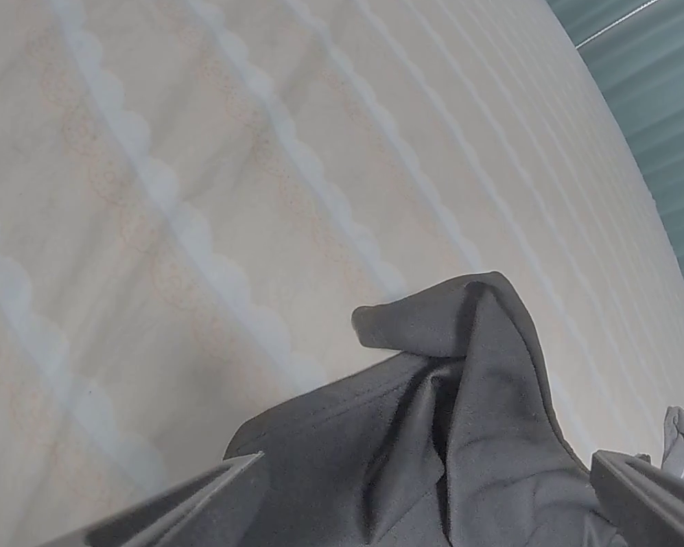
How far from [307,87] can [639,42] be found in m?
1.413

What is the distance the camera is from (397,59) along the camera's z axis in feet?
0.891

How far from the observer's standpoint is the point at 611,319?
0.369 m

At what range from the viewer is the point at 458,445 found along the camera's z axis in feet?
0.603

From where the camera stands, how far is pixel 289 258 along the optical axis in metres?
0.178

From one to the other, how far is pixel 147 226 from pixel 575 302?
1.230 ft

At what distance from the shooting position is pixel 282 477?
0.456 feet

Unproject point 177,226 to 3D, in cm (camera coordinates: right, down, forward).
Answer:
(-7.3, -2.1, 15.6)

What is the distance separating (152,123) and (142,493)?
158mm

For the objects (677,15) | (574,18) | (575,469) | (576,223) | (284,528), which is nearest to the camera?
(284,528)

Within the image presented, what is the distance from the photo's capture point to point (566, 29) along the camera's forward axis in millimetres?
1009

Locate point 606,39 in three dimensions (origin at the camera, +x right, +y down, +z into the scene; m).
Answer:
(0.905, -0.887, 0.920)

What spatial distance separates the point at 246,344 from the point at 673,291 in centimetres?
105.3

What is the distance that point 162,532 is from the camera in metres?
0.058

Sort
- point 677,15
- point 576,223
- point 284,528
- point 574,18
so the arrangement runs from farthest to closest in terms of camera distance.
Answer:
1. point 574,18
2. point 677,15
3. point 576,223
4. point 284,528

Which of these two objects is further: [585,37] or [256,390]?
[585,37]

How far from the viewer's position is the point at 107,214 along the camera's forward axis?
0.466ft

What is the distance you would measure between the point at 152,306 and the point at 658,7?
1577 mm

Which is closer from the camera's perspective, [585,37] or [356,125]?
[356,125]

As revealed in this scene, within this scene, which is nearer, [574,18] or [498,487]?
[498,487]

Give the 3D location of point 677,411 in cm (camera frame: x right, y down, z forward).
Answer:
(57.5, 24.7, 41.7)

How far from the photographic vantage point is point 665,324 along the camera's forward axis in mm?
543

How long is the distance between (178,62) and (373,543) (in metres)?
0.263
